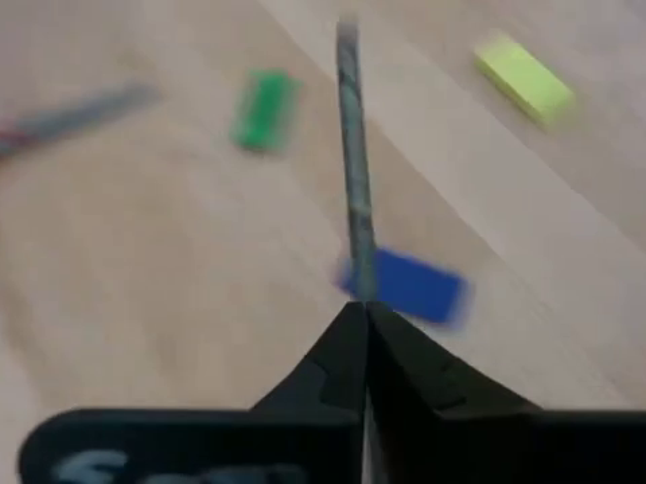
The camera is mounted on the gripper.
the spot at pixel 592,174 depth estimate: 0.19m
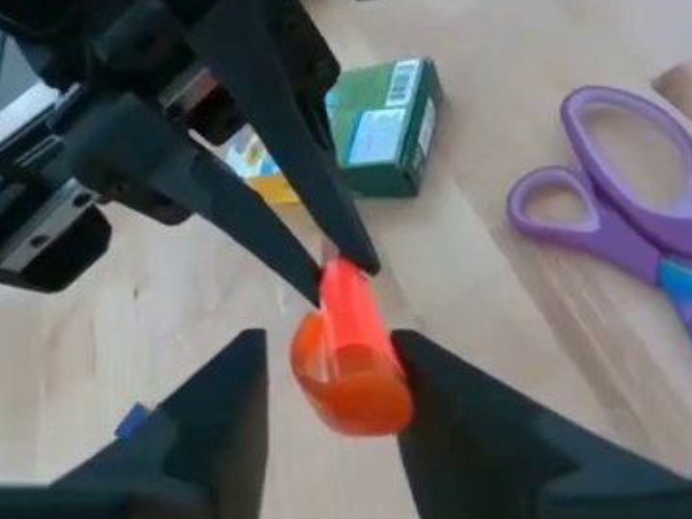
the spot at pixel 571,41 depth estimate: 0.33m
